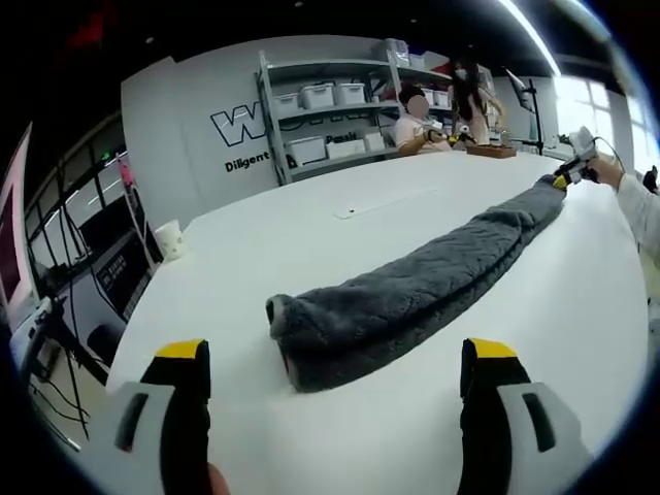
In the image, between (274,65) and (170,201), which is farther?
(170,201)

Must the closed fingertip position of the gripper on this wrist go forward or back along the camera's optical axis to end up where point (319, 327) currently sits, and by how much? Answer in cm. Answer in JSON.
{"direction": "forward", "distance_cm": 2.0}

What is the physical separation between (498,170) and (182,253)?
108.2 centimetres

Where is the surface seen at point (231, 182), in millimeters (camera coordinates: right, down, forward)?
(-1206, -767, 2303)

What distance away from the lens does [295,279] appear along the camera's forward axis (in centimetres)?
28.0

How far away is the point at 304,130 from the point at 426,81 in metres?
2.24

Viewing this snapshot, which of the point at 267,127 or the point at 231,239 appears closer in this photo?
the point at 231,239

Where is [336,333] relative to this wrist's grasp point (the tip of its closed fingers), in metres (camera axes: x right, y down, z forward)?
(0.005, 0.010, 0.019)

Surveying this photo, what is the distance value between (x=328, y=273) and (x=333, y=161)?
6.946ft

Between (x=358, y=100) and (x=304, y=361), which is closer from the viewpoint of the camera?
(x=304, y=361)

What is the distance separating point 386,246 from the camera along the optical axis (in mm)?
307

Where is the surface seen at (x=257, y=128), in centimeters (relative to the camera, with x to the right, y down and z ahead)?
(-90.1, -140.2, 219.9)

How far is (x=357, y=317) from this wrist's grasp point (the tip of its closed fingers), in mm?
35

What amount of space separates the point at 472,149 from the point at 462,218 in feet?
3.61

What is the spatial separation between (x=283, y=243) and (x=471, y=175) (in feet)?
2.06

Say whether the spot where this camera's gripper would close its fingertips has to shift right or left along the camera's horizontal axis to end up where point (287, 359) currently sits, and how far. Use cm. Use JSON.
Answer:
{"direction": "left", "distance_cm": 3.1}

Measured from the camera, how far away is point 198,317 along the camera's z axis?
24.1cm

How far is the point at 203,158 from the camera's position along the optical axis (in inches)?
80.31

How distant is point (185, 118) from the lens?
1728 mm

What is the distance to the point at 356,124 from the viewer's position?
8.731 feet

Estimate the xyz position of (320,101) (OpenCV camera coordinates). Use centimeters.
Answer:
(-13.0, -142.9, 180.3)

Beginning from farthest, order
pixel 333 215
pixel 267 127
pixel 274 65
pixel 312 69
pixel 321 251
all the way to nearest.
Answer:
pixel 267 127 → pixel 312 69 → pixel 274 65 → pixel 333 215 → pixel 321 251

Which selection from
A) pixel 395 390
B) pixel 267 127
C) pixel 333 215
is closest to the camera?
pixel 395 390

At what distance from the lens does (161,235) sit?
0.41 m

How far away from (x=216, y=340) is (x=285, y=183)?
243.0 centimetres

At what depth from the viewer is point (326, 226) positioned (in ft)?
1.39

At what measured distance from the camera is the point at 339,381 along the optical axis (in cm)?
14.1
